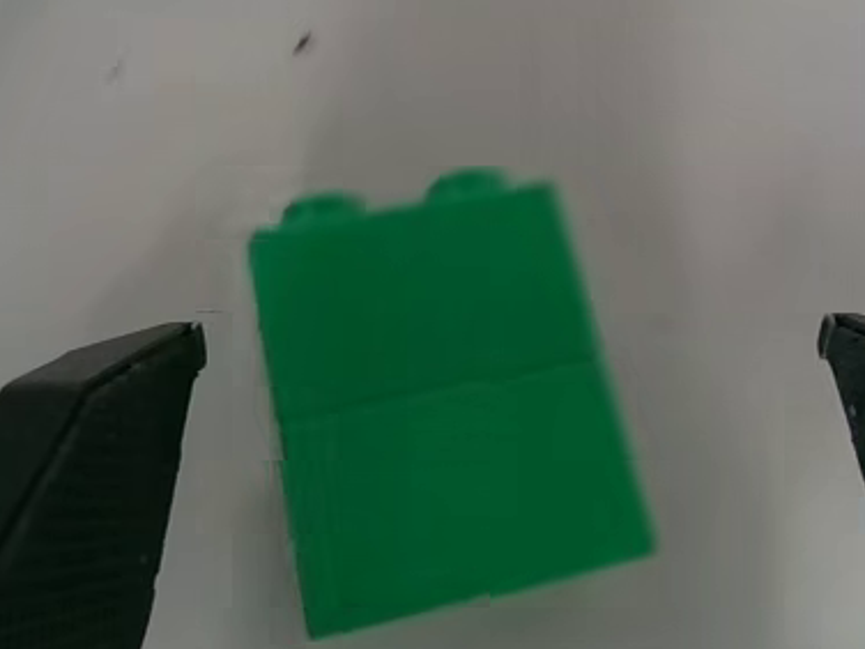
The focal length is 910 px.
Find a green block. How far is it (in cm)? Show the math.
Location: (456, 466)
Opposite edges: (390, 209), (483, 594)
Size in the image = √((483 - 390)² + (594 - 209)²) = 396 px
Physical size ≈ 4.1 cm
Distance from the camera = focal length · physical size / size in the image = 910 · 4.1 / 396 = 9.4 cm
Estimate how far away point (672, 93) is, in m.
0.136
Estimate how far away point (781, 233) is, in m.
0.128
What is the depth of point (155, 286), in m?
0.122
